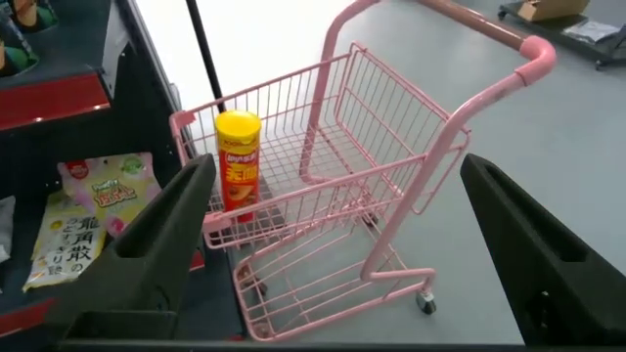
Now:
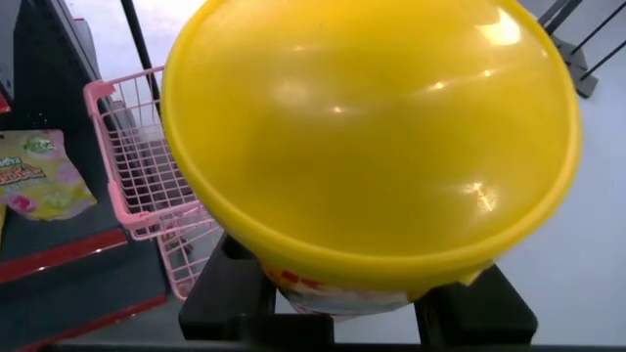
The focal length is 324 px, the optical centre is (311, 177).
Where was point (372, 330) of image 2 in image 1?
out of view
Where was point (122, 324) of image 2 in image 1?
out of view
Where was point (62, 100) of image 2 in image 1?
[153, 138]
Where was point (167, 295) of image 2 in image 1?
[244, 337]
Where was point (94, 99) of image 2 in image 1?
[178, 127]
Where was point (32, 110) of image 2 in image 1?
[131, 149]
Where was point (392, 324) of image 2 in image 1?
out of view
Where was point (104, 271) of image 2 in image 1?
[184, 309]
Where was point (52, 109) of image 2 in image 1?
[145, 147]
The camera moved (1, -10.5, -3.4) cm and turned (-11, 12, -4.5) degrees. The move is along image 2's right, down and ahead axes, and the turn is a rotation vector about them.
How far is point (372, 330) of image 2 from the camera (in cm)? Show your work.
Same point in image 1: out of view, so can't triangulate
Depth by eye ≈ 108.9 cm
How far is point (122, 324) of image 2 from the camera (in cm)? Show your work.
Same point in image 1: out of view, so can't triangulate
Depth by eye ≈ 101.3 cm
